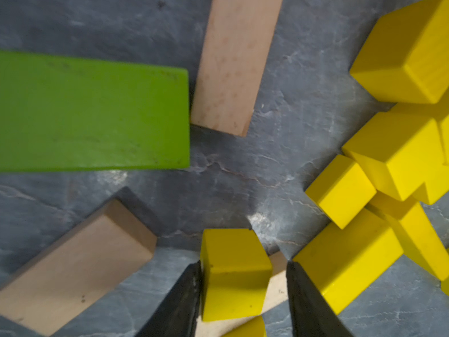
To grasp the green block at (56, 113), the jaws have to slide left.
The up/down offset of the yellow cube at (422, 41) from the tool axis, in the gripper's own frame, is 10cm up.
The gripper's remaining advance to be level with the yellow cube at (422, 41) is 3cm.
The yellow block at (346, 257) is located 6cm from the end effector's fingertips.
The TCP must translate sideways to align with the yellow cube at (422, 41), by 7cm right.
